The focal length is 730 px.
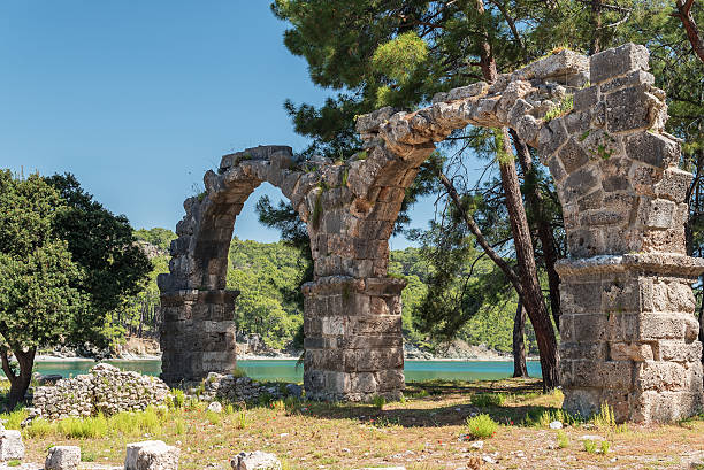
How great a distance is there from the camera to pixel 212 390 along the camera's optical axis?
37.6 ft

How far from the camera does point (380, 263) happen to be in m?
11.3

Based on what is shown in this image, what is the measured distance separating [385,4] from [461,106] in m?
4.05

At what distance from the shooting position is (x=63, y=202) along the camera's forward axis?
14031mm

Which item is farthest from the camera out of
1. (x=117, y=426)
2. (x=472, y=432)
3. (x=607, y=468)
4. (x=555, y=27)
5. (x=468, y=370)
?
(x=468, y=370)

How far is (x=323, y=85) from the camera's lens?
1348cm

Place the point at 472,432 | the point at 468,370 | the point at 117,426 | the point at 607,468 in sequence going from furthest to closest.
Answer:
the point at 468,370
the point at 117,426
the point at 472,432
the point at 607,468

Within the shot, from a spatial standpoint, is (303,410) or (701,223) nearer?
(303,410)

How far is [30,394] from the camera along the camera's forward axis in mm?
14367

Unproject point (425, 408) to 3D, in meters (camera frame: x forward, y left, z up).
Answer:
(9.87, -0.99, -2.36)

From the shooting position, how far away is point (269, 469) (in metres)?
5.59

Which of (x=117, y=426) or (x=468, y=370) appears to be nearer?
(x=117, y=426)

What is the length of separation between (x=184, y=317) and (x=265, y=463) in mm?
9532

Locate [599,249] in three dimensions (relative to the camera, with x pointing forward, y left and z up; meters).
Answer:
(7.53, -2.57, -0.16)

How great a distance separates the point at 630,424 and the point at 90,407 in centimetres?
705

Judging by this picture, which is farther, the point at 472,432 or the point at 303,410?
the point at 303,410

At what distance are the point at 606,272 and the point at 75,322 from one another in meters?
9.40

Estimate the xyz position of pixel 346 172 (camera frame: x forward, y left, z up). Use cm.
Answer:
(1126, 8, 96)

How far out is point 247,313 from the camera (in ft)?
164

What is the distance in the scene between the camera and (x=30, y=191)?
1359 centimetres

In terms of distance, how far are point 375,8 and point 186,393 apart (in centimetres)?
724

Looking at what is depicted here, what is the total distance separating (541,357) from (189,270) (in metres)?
7.28

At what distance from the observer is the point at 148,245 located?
57562mm
